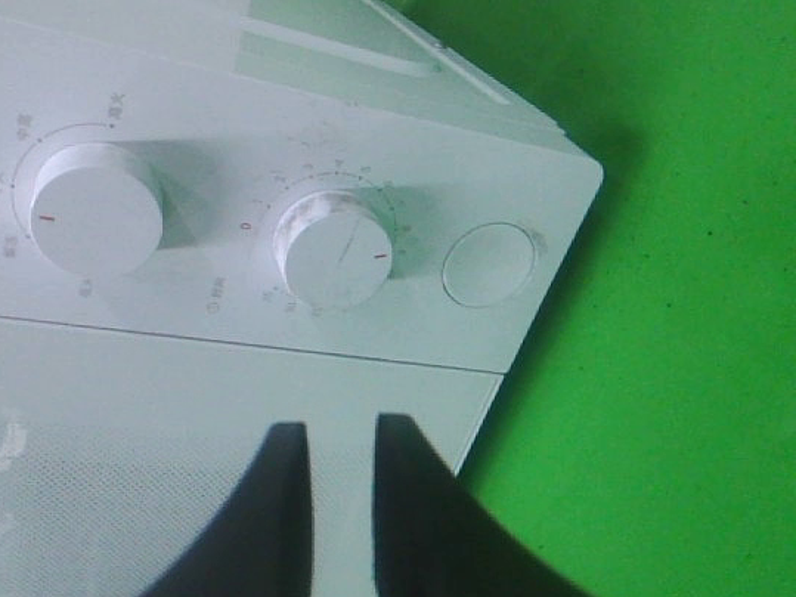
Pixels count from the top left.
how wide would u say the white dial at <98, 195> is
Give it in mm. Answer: 35 mm
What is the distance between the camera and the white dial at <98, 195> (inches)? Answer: 8.2 in
